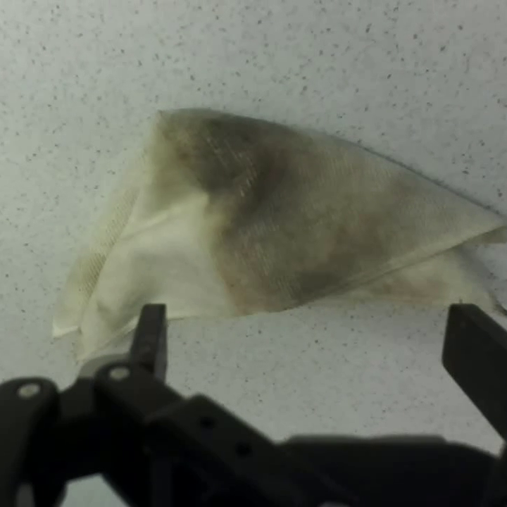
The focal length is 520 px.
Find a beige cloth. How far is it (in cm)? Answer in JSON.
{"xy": [265, 220], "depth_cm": 25.0}
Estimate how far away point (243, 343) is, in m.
0.335
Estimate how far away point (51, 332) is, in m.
0.354
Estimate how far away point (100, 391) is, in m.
0.110
